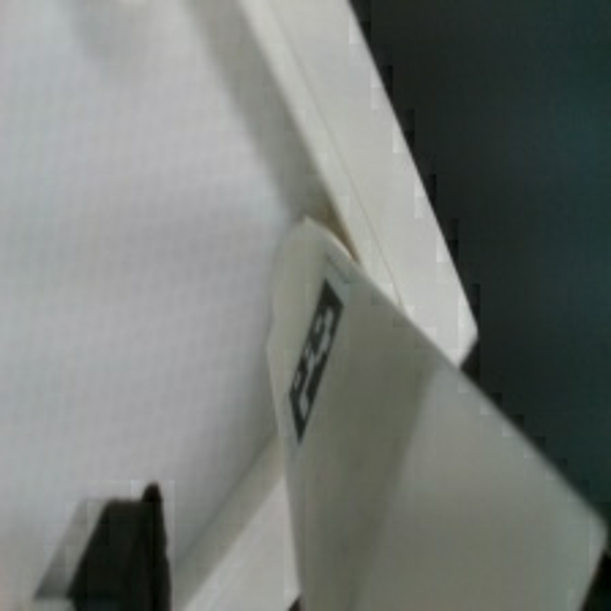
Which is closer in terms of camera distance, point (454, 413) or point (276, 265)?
point (454, 413)

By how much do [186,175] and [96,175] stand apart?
0.109 feet

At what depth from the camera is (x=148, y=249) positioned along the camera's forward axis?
0.172 meters

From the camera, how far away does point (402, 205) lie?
0.160 m

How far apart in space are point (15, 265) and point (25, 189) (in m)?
0.017

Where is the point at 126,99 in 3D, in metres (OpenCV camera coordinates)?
(-0.070, -0.043, 0.164)

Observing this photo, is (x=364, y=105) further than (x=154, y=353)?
No

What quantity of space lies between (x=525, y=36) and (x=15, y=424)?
230 millimetres

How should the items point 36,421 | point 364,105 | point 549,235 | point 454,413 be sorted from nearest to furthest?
point 454,413, point 364,105, point 36,421, point 549,235

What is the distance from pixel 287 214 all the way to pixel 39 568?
0.134 m

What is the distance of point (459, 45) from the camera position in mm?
183

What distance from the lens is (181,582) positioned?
0.184 metres

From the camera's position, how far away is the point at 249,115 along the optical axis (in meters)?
0.172

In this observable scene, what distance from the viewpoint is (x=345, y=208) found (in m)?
0.157

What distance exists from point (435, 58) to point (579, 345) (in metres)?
0.108

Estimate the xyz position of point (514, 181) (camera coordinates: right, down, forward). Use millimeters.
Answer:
(91, -30, 194)

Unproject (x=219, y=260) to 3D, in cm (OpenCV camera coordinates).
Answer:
(-3.7, -0.9, 17.7)

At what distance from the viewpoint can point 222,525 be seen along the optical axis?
182 millimetres

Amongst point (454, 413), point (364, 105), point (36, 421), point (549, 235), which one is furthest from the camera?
point (549, 235)

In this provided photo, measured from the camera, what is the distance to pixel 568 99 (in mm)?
193

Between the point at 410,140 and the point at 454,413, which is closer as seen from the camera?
the point at 454,413

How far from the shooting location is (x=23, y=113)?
15.9 cm
